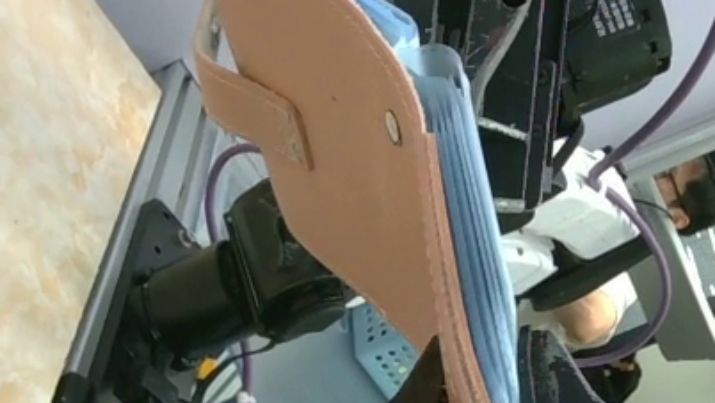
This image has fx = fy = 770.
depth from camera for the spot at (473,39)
0.215 m
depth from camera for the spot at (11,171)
0.457 m
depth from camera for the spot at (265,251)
0.444 m
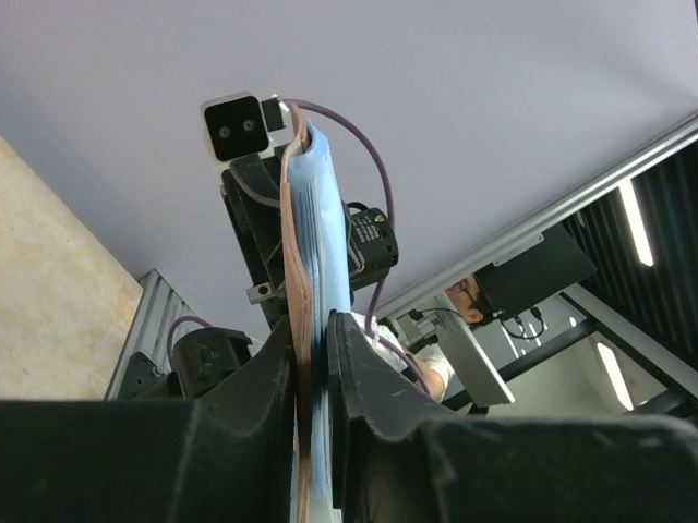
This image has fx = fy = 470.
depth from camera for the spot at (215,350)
0.461 m
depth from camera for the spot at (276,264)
0.288 m
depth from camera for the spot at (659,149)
0.827 m
